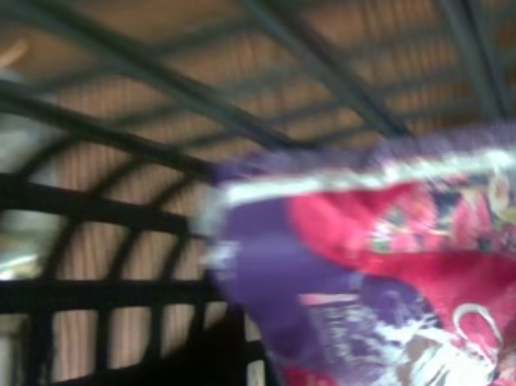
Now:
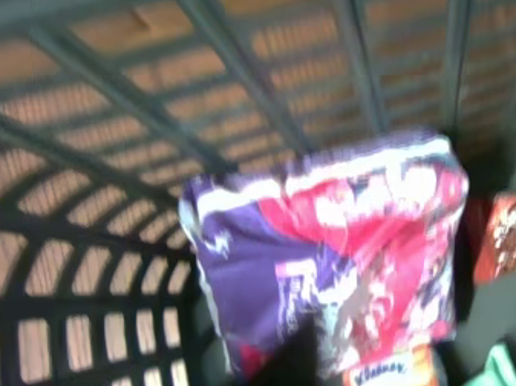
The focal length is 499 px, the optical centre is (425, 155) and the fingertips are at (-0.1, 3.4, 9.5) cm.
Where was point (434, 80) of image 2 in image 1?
out of view
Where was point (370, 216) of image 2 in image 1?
[458, 242]
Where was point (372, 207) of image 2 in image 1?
[462, 230]
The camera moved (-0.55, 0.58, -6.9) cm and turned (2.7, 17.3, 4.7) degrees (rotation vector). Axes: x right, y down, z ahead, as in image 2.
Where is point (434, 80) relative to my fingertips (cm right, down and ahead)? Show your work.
In image 1: out of view, so can't triangulate
Estimated depth ≈ 20.5 cm
Right of the camera = (x − centre x) × depth ÷ focal length = (434 − 425) × 20.5 ÷ 499 = 0.4 cm
Down from the camera = (y − centre y) × depth ÷ focal length = (80 − 155) × 20.5 ÷ 499 = -3.1 cm
From the fingertips = (right, down, depth) − fingertips = (0.4, -3.1, 20.5) − (-0.1, 3.4, 9.5) = (0.5, -6.5, 11.0) cm
Between the fingers? no
